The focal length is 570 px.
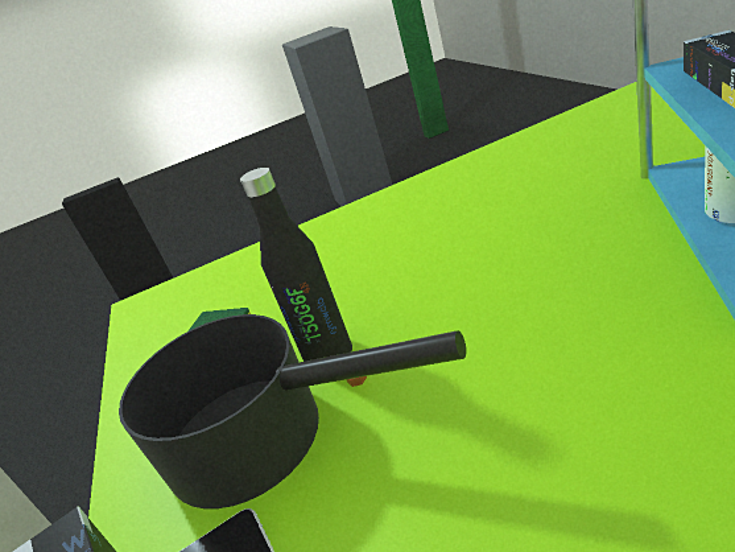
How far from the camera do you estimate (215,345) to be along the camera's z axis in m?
0.62

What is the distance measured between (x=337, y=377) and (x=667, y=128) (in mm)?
731

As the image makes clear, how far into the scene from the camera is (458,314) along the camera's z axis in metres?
0.66

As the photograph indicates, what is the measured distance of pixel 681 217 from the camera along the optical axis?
67.3cm

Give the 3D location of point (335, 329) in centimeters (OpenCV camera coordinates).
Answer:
(-3.6, 5.9, 62.7)

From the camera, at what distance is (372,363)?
1.509ft

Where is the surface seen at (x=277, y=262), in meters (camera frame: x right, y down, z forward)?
(-0.091, -0.014, 0.571)

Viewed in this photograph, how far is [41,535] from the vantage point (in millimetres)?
312

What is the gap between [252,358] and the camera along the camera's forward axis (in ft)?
2.08

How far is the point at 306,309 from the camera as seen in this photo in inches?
23.57

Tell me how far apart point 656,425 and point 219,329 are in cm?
42.5

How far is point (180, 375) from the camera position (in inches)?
24.09

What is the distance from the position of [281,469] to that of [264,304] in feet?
1.05
